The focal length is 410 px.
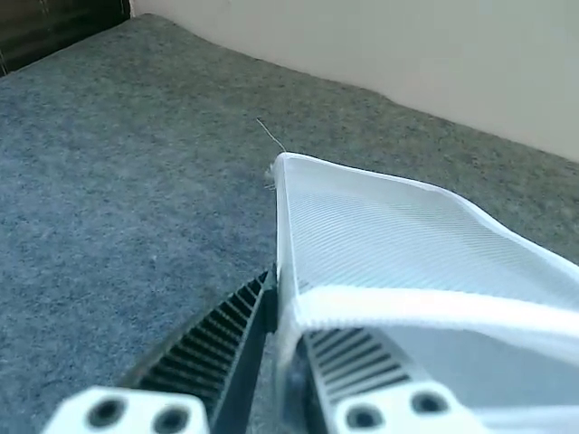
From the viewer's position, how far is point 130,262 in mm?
302

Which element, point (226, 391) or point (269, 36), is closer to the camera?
point (226, 391)

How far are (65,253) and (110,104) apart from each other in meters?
0.200

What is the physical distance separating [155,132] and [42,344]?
227 millimetres

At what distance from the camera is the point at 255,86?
0.493 m

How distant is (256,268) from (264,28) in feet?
1.134

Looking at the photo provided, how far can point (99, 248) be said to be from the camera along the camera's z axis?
30.8cm

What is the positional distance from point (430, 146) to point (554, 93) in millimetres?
129

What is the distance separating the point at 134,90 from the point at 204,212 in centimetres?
20.6

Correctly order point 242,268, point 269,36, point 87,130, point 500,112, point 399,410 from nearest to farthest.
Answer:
point 399,410
point 242,268
point 87,130
point 500,112
point 269,36

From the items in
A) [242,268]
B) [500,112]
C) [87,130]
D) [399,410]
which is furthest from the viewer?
[500,112]

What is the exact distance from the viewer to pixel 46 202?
0.333 metres

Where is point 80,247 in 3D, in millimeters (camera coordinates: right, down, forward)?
(-156, 22, 307)

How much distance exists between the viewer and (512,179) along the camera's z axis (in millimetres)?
423

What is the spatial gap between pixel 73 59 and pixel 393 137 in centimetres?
38.8

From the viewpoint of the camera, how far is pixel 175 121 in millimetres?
427

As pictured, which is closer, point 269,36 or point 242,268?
point 242,268

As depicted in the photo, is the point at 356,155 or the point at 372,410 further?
the point at 356,155

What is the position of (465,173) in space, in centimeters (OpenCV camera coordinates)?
(18.1, -4.6, 42.1)

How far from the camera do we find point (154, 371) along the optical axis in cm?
8.6

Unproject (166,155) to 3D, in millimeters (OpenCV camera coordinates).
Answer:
(-117, -60, 389)

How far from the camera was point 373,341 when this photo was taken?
9.6cm

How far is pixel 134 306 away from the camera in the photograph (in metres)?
0.279
